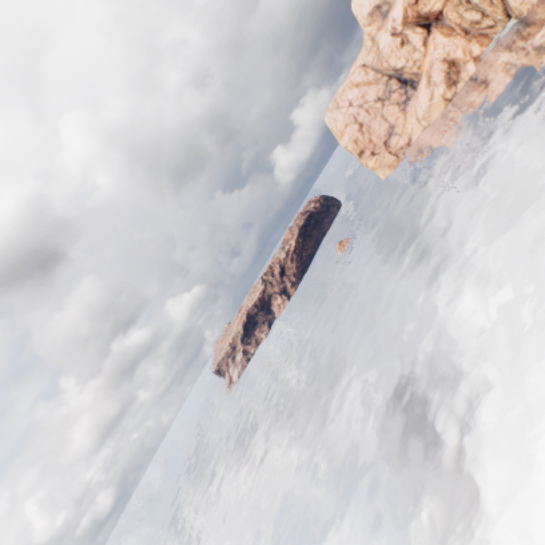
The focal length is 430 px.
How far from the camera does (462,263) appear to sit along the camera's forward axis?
62053 millimetres

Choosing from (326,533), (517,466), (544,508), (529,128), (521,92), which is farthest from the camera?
(521,92)

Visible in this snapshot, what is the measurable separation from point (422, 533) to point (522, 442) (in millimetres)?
12885

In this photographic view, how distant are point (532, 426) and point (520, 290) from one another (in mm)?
15952

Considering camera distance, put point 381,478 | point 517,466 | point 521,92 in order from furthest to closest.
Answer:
point 521,92, point 381,478, point 517,466

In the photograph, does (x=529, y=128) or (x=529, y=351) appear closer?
(x=529, y=351)

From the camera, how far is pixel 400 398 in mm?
57811

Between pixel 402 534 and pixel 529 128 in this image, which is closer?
pixel 402 534

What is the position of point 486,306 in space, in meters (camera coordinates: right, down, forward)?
(24.58, 3.72, 51.40)

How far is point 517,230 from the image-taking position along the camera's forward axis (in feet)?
177

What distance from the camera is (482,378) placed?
45.3 m

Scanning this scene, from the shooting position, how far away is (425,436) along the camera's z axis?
160ft

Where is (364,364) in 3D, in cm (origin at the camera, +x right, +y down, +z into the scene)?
(1534, 1525, 7462)

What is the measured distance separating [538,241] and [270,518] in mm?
60198

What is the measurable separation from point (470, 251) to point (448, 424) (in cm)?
2599

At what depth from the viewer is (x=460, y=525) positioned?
125 feet

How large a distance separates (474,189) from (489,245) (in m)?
17.7

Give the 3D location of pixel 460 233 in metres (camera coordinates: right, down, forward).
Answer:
(28.82, -6.35, 68.04)

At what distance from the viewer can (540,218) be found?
51128mm

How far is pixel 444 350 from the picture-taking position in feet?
179

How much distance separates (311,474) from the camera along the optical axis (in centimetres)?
6972

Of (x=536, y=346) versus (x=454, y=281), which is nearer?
(x=536, y=346)

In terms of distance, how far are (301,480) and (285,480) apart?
7.42 m
